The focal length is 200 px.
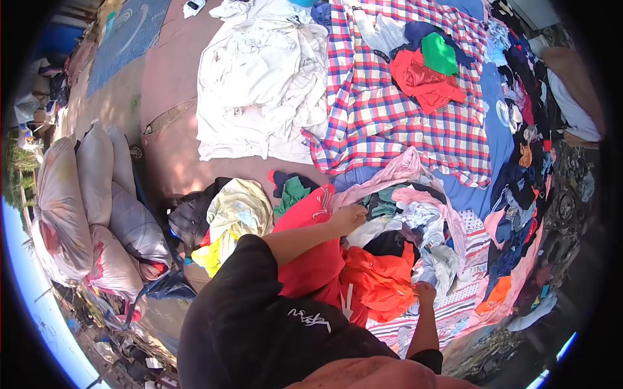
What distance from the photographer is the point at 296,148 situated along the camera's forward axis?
112.3 centimetres

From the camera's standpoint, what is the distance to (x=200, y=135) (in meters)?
1.171

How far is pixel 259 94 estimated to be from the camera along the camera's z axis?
937 mm

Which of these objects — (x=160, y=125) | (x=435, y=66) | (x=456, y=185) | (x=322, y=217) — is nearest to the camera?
(x=322, y=217)

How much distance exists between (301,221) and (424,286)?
1.728ft

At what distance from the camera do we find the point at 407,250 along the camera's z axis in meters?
0.986

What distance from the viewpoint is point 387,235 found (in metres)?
1.033

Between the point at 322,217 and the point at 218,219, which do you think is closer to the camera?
the point at 322,217

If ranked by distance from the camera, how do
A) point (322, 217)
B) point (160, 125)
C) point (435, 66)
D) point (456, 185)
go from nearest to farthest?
point (322, 217)
point (435, 66)
point (456, 185)
point (160, 125)

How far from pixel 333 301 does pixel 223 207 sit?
809 mm

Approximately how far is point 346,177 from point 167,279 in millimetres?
1471

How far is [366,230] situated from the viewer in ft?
3.403

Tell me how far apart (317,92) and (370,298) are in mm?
1176

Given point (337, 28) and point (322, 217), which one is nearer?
point (322, 217)

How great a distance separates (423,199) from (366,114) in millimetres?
573

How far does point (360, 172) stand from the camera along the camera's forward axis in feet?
3.617

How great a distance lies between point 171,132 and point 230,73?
0.645m

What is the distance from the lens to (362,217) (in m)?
0.591

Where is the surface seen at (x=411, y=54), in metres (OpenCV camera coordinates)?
(0.563, -0.707, 0.801)

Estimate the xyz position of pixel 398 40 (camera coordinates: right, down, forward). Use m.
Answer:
(0.552, -0.874, 0.879)

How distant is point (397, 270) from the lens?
0.902 m

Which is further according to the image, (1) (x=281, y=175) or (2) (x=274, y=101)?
(1) (x=281, y=175)

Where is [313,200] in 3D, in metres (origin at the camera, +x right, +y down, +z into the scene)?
(0.023, 0.061, 0.770)
